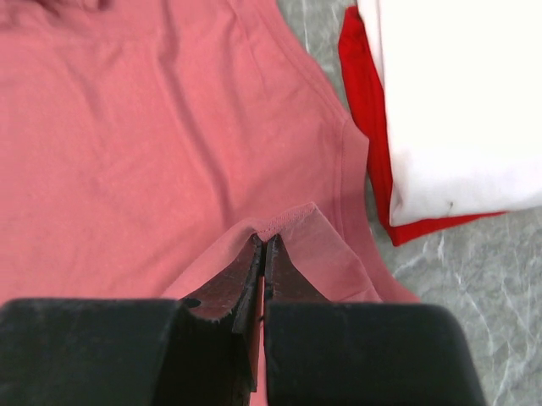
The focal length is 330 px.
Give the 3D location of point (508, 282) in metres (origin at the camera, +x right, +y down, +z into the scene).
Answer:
(0.219, 0.078, 0.313)

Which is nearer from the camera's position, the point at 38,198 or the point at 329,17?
the point at 38,198

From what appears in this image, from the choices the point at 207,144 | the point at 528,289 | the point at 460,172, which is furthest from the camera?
the point at 528,289

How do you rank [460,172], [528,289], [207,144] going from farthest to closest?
[528,289], [207,144], [460,172]

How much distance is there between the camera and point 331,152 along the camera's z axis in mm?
287

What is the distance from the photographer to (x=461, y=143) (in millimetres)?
250

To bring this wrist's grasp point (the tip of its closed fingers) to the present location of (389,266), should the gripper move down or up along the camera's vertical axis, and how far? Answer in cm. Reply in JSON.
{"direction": "down", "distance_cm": 3.9}

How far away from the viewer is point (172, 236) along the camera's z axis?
268mm

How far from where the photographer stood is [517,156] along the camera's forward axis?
0.249m

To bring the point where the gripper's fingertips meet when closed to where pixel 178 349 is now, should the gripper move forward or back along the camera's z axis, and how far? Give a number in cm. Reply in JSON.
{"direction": "back", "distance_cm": 11.4}

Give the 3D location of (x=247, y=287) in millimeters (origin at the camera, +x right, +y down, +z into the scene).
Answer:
(-8, 23, 87)

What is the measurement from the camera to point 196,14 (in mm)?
275

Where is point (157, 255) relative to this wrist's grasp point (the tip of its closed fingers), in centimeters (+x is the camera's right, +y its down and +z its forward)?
(-9.1, 2.5, 11.7)

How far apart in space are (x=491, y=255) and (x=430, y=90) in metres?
0.170

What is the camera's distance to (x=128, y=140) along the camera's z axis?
0.265 m

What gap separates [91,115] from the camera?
26.1cm

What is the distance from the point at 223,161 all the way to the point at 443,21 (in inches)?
8.00

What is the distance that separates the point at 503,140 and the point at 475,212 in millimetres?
59

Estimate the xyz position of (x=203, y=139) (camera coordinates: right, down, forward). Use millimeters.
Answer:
(-61, -50, 273)

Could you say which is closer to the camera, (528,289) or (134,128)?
(134,128)

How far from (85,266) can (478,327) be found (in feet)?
1.139

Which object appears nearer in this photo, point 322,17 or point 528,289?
point 322,17

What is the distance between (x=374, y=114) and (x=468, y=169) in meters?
0.084

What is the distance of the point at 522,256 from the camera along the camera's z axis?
1.036 ft

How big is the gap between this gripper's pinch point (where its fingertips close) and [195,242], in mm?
137

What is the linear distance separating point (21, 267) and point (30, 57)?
0.535 ft

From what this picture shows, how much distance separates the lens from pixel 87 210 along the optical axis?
259mm
